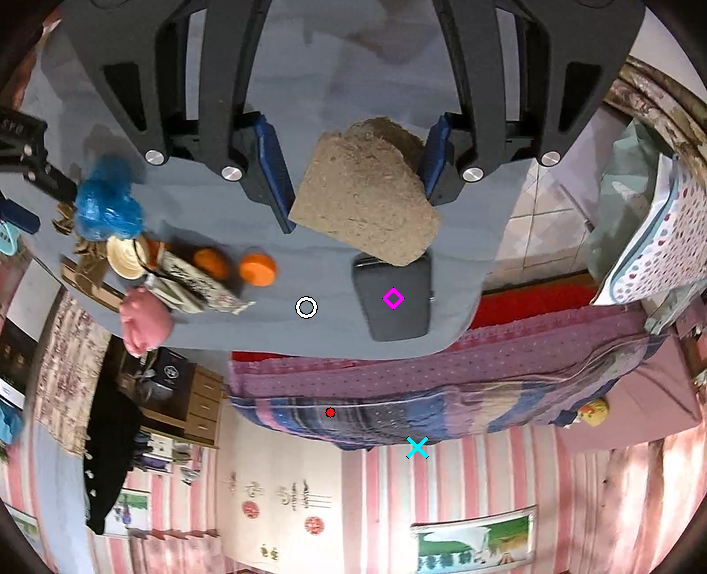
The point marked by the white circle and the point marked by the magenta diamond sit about 111 millimetres from each other.
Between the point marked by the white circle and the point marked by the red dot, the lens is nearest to the point marked by the white circle.
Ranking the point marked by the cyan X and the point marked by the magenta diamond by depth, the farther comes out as the point marked by the cyan X.
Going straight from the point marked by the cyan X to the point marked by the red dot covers 2006 millimetres.
